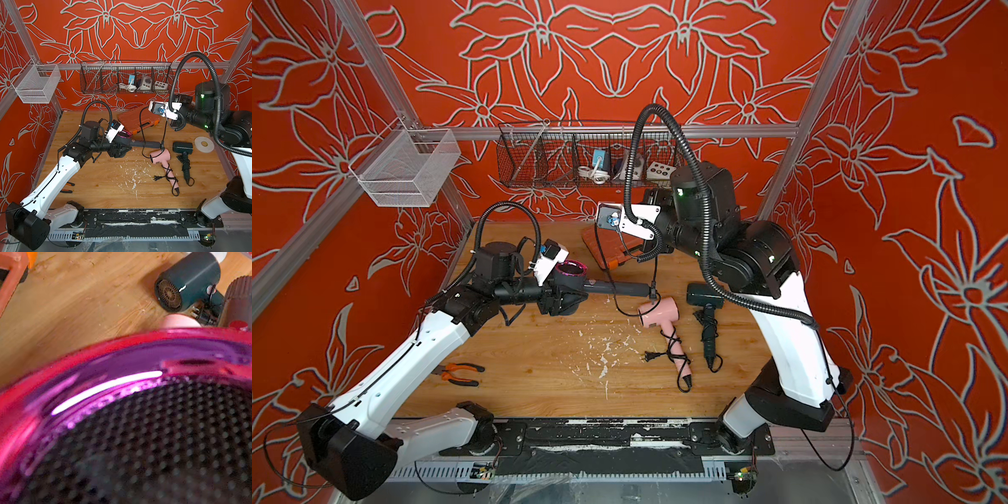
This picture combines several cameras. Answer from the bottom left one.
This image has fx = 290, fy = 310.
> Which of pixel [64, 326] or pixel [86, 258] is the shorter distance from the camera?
Pixel [64, 326]
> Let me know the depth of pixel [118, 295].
19.8 inches
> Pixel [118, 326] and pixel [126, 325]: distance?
0.5 inches
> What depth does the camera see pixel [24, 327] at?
17.8 inches
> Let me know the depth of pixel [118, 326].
18.6 inches
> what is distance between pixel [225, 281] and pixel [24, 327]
15.2 inches
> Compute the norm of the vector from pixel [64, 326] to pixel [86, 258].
6.0 inches
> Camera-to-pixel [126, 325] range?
18.7 inches
